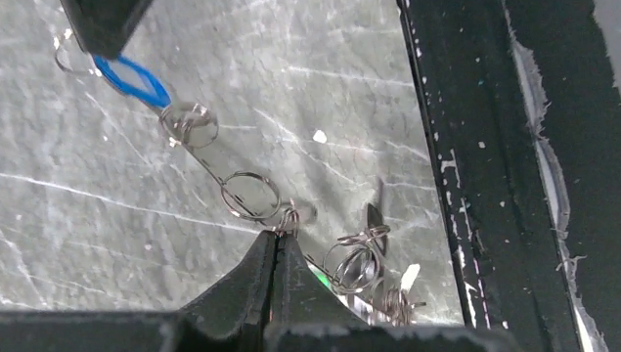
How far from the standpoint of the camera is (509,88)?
0.285 m

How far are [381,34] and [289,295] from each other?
261 millimetres

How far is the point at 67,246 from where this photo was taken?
1.125 feet

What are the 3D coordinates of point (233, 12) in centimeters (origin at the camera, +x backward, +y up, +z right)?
(-33.6, 12.9, -6.1)

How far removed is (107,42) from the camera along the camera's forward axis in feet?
0.489

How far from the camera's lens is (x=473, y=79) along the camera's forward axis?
291 mm

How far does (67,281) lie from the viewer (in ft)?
1.114

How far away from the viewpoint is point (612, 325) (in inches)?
10.06

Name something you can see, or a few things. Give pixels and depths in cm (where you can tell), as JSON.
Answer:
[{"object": "keyring", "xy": [249, 194]}, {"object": "blue tag", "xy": [133, 79]}, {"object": "black rail", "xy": [470, 150], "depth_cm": 28.7}]

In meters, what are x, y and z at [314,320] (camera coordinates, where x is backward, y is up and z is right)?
(-0.075, -0.026, 0.001)

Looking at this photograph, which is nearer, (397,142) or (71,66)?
(397,142)

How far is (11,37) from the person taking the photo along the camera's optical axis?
379 millimetres

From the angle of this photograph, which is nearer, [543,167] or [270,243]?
[270,243]

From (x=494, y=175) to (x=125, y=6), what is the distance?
23.8 cm

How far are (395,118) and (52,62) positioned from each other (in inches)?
11.87

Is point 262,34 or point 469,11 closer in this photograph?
point 469,11

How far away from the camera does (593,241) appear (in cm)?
26.3

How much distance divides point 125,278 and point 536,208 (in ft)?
0.998
